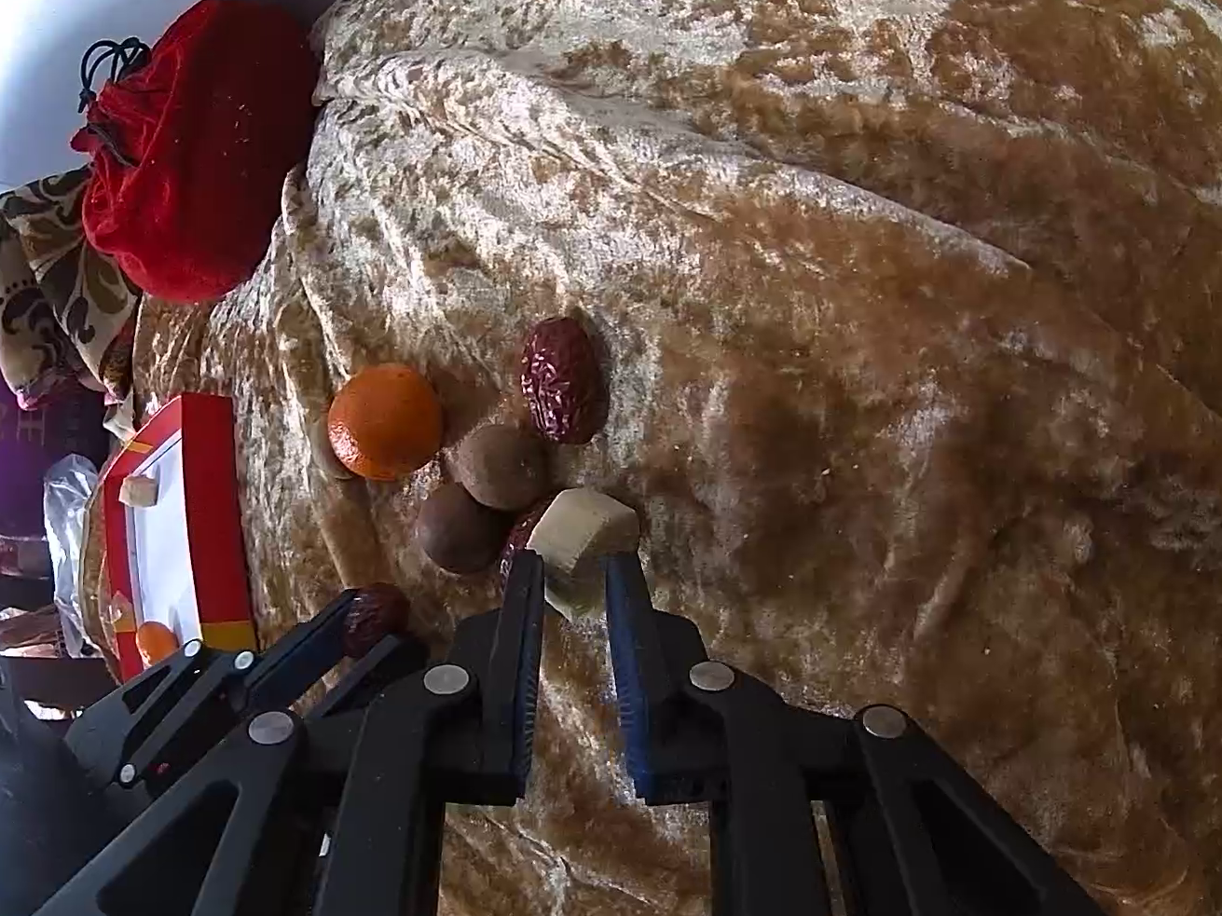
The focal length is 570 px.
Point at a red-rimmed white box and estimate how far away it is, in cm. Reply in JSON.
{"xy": [174, 563], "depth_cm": 30.6}
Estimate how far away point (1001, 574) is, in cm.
7.8
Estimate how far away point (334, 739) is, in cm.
6.7
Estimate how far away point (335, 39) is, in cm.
21.5
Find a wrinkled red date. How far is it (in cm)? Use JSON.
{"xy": [562, 382], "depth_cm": 12.9}
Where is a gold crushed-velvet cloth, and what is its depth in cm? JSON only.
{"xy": [904, 184], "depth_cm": 8.9}
